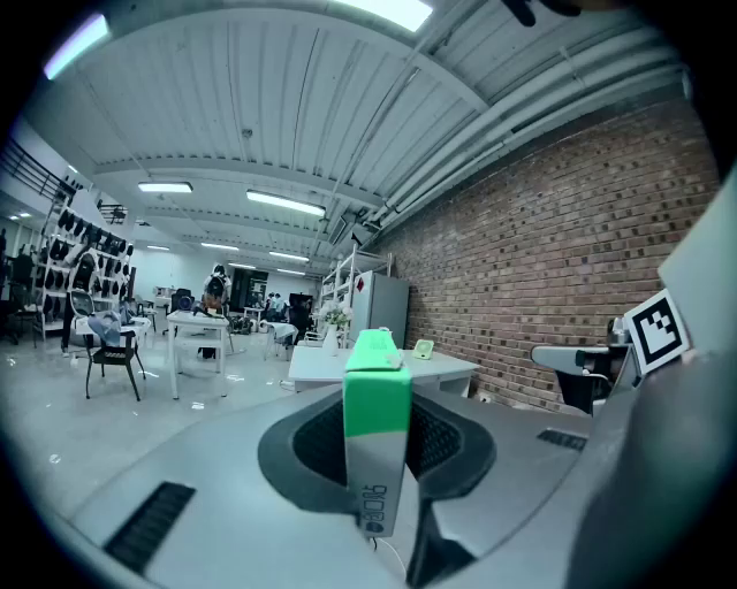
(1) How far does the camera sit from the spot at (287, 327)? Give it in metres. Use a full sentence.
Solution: The z-distance from the camera to the spot at (287, 327) is 2.86 meters.
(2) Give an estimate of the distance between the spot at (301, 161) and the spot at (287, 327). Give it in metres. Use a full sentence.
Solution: The 3D distance between the spot at (301, 161) and the spot at (287, 327) comes to 2.61 meters.
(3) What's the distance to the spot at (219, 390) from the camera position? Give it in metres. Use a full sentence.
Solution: The camera's distance to the spot at (219, 390) comes out to 1.42 meters.
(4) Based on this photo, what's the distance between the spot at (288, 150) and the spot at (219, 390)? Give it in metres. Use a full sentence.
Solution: Going straight from the spot at (288, 150) to the spot at (219, 390) covers 2.97 meters.
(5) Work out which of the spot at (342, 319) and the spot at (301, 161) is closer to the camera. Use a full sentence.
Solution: Between the spot at (301, 161) and the spot at (342, 319), the nearer to the camera turns out to be the spot at (342, 319).
